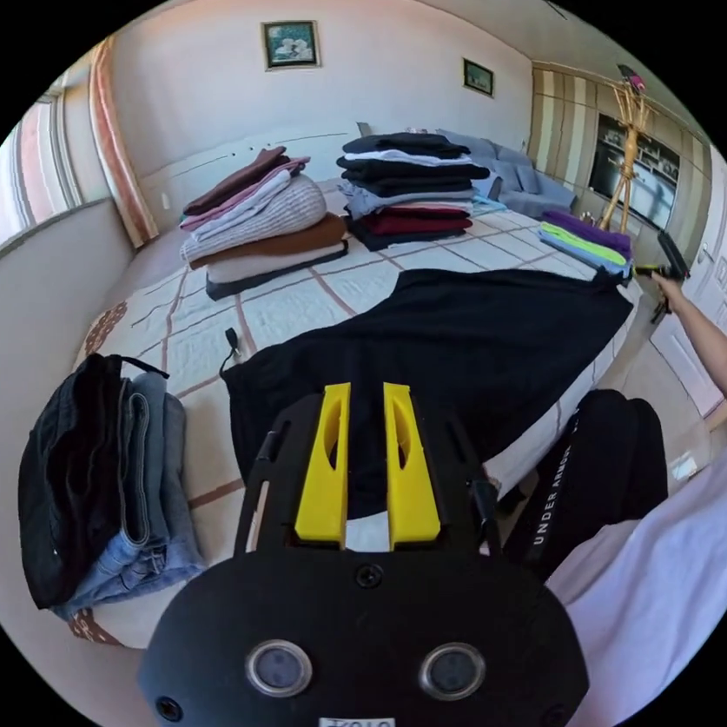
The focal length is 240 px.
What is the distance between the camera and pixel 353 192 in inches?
29.12

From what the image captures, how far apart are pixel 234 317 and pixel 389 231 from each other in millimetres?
547

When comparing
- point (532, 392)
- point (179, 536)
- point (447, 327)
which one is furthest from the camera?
point (447, 327)

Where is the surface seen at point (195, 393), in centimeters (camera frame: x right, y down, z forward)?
(-33.2, 5.1, 41.2)

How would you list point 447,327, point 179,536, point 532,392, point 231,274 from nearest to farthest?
point 179,536 < point 532,392 < point 447,327 < point 231,274

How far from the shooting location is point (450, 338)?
42.4 cm

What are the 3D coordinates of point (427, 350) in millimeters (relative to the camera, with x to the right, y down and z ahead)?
(109, -23, 408)

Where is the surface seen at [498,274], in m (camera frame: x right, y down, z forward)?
(0.373, -0.255, 0.597)

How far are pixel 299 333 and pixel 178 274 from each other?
802mm

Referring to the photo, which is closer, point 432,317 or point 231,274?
point 432,317

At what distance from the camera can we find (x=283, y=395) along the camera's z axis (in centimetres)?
32.7

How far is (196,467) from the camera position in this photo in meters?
0.303

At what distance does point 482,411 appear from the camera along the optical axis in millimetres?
338

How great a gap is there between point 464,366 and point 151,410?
495mm

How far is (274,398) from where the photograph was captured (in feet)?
1.063

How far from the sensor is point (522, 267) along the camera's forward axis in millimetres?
682

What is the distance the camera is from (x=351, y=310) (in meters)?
0.535

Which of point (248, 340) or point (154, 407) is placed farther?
point (248, 340)

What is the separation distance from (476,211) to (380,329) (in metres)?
1.186

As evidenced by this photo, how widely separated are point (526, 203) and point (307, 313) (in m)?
3.363

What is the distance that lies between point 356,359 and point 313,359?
67mm

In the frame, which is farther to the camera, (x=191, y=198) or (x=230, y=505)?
(x=191, y=198)

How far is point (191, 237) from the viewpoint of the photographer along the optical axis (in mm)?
480
